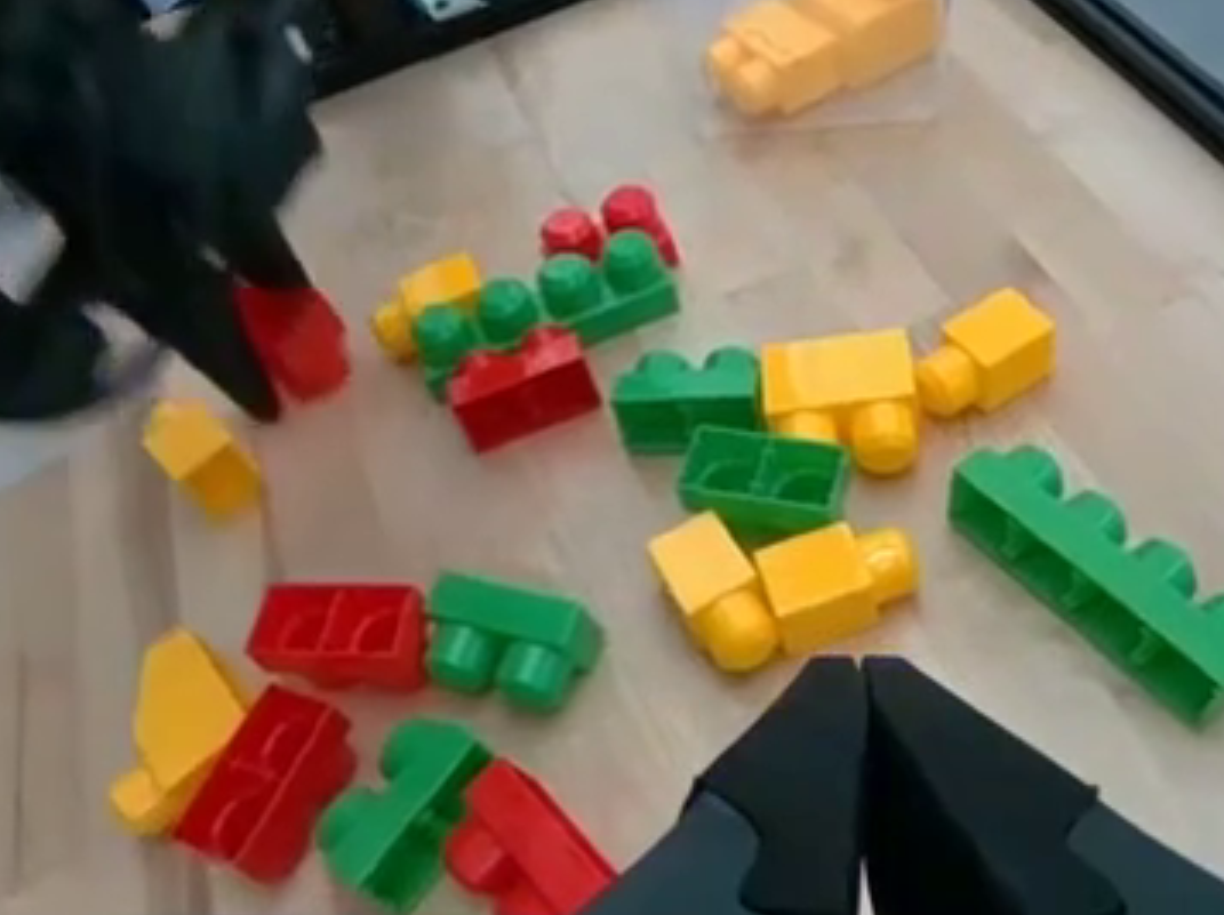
Q1. the yellow block located at (996,358) broader than 0.07 m
A1. no

Q2. How long is the yellow block located at (996,358) at its longest point?
A2. 0.063 m

Q3. The yellow block located at (996,358) or the green block located at (1184,645): which one is nearer the camera?
A3. the green block

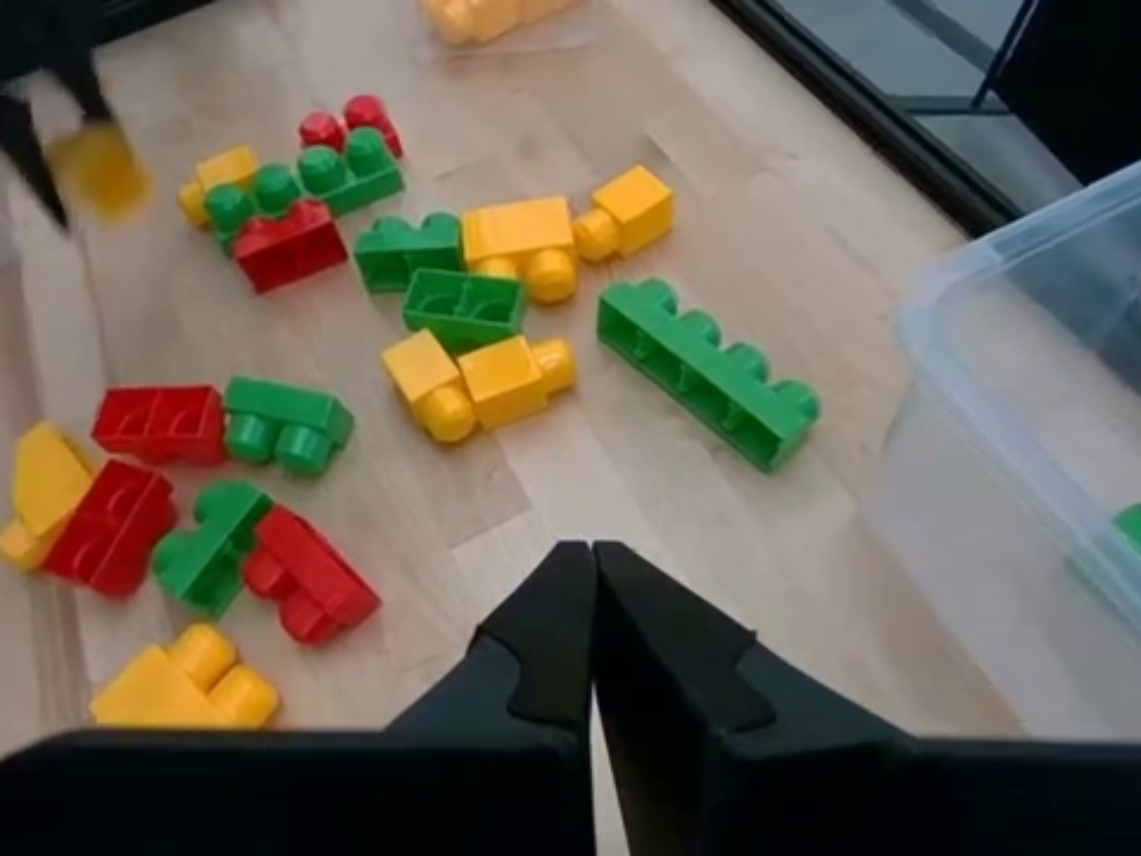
Q4. How long is the red block located at (298,574) at its longest point?
A4. 0.067 m

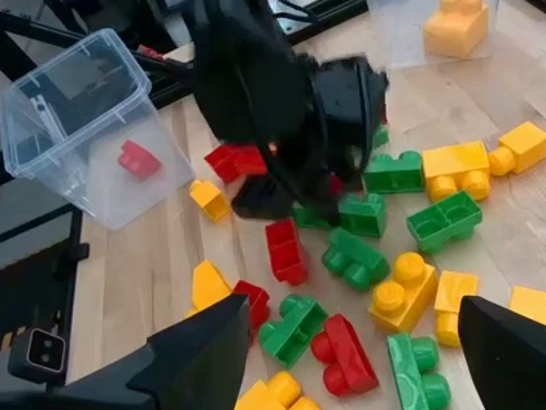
Q5. How long is the green block located at (445,221) at its longest point?
A5. 0.065 m

